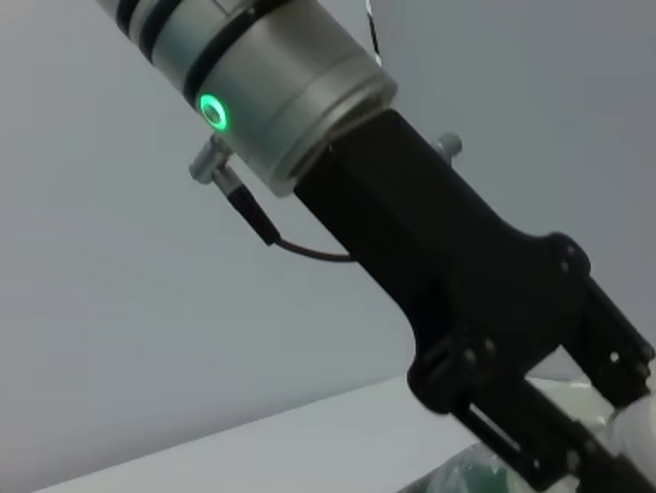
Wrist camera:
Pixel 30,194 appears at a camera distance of 0.84 m.
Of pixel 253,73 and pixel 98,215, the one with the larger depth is pixel 98,215.
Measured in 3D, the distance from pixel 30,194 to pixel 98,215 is 0.06 m.
